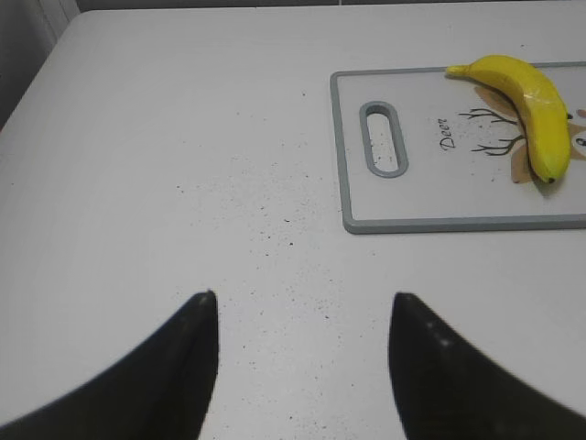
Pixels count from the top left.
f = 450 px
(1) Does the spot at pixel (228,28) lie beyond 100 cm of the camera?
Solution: no
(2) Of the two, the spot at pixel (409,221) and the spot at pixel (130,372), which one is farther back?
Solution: The spot at pixel (409,221) is further.
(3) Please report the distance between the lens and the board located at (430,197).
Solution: Depth: 41.7 cm.
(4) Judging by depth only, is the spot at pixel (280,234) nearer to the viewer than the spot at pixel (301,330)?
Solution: no
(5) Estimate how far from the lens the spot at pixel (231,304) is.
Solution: It's 36.2 cm away.
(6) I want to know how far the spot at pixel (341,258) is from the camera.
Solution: Roughly 38.5 cm from the viewpoint.
